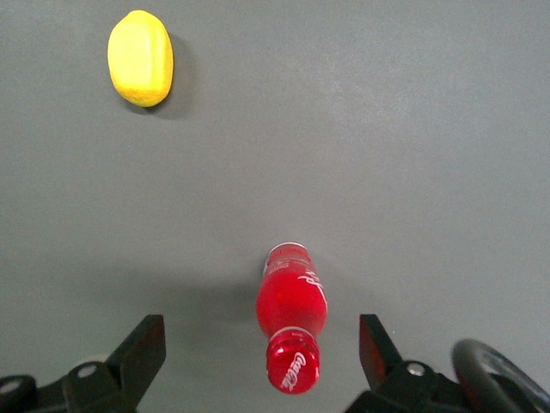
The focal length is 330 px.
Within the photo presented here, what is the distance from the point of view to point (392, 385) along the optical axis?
88 millimetres

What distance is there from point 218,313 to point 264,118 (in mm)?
207

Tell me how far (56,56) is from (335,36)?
0.275m

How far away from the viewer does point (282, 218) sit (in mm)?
339

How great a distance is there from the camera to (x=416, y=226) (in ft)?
1.118

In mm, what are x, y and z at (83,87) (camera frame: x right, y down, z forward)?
(-194, -118, 325)

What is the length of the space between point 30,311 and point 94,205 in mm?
135

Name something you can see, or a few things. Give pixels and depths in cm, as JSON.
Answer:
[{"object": "coke bottle", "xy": [291, 305], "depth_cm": 19.7}]

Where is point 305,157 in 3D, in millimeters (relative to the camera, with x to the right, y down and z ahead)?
(26, -50, 333)

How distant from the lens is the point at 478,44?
0.323m

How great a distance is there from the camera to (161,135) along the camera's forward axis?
330mm

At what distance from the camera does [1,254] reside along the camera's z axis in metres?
0.341

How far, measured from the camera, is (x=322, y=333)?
35.1cm

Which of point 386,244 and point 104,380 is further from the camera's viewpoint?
point 386,244

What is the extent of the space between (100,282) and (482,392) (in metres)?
0.356

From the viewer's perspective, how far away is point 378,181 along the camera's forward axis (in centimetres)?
33.6

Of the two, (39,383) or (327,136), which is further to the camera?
(39,383)

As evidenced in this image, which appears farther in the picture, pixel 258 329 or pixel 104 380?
pixel 258 329
